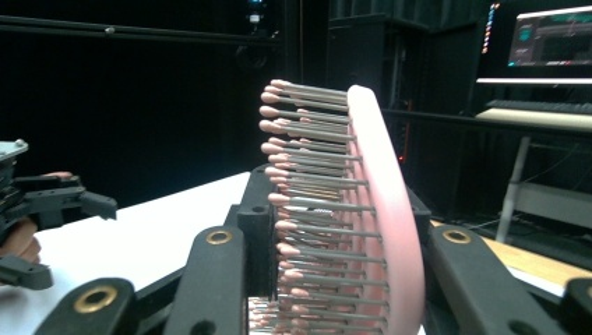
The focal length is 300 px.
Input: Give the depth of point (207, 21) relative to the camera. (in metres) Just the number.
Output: 1.27
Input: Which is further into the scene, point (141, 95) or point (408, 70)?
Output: point (408, 70)
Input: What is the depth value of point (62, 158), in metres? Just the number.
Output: 1.04
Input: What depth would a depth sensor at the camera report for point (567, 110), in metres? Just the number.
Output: 1.18
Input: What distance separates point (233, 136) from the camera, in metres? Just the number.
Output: 1.50
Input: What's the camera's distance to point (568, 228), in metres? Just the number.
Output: 1.66
